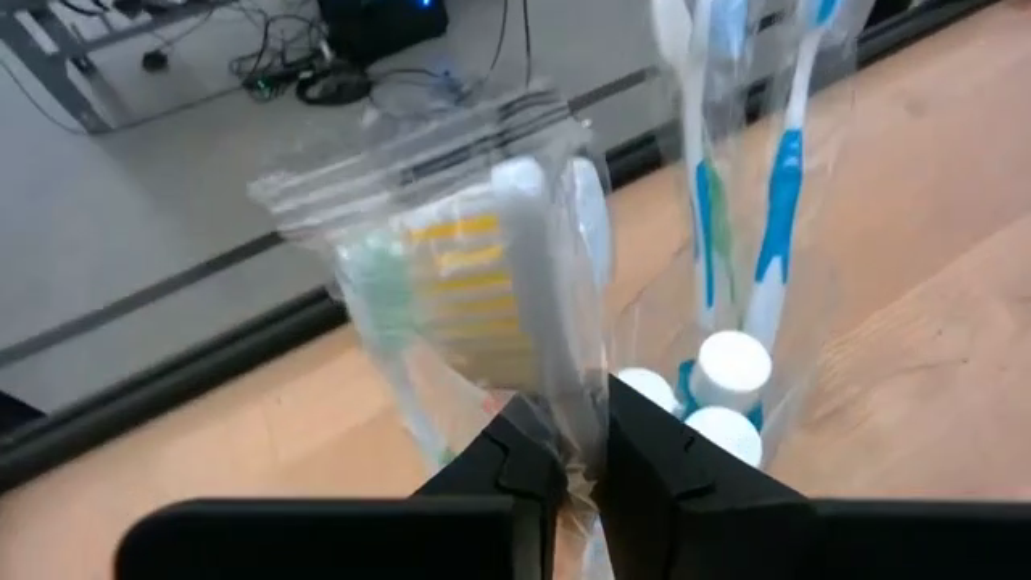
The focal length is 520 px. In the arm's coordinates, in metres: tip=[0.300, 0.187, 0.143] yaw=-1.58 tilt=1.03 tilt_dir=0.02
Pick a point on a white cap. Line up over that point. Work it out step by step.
White cap: at (720, 424)
Where the gripper would land: (563, 554)
Gap right in the image ~ 0.046 m
Gap up in the image ~ 0.012 m
Image right, in the arm's axes = (cos(yaw), sin(yaw)) = (cos(-1.58), sin(-1.58)) = (-0.009, -1.000)
Image up, in the arm's axes = (-sin(yaw), cos(yaw)) = (1.000, -0.009)
Move = gap right * image right + gap up * image up = 0.046 * (-0.009, -1.000) + 0.012 * (1.000, -0.009) = (0.012, -0.046) m
Goal = tip + move = (0.300, 0.187) + (0.012, -0.046) = (0.312, 0.141) m
Distance to move = sqrt(0.012**2 + (-0.046)**2) = 0.048 m
Lined up before the move (within 0.02 m)? 0.048 >= 0.02, so no
